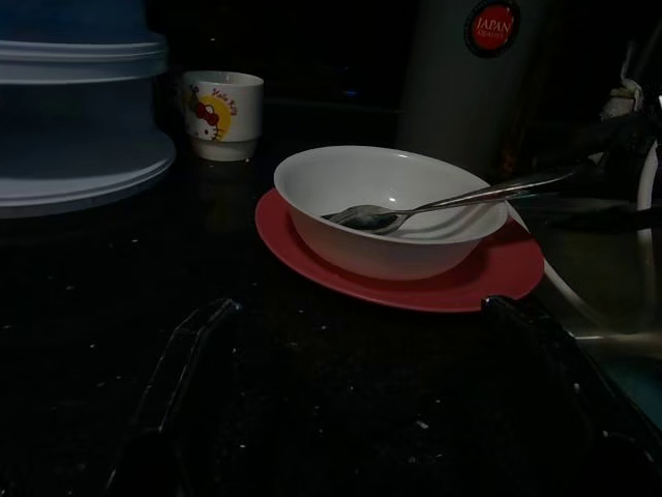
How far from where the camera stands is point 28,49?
0.26m

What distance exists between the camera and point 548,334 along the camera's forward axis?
8.3cm

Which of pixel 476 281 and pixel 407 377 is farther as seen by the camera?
pixel 476 281

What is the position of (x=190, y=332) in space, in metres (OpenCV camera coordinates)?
(-0.028, 0.017, 0.085)

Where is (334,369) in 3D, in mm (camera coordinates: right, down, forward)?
(1, 62, 213)

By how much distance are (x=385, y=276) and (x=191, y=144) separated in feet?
0.93

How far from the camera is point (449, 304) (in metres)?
0.24

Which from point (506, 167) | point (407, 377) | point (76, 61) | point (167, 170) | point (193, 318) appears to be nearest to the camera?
point (193, 318)

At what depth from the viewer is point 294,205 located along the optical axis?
0.25 meters

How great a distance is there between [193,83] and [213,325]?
0.37 metres

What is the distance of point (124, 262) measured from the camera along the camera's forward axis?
271mm

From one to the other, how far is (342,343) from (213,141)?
11.06 inches

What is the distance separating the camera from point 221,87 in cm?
39.7

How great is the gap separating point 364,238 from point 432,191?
12.1 cm

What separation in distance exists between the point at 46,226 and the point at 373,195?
0.791 ft

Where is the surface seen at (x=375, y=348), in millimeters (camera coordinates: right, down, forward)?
(24, 55, 229)

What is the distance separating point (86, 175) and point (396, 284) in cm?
26.1

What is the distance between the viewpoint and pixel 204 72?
1.457 feet

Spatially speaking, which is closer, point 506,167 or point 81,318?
point 81,318

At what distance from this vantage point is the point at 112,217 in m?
0.32

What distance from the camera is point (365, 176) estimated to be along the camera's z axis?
0.34 metres

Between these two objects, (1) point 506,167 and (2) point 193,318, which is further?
(1) point 506,167

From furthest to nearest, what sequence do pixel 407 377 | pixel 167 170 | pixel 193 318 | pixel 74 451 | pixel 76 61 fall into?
pixel 167 170
pixel 76 61
pixel 407 377
pixel 74 451
pixel 193 318
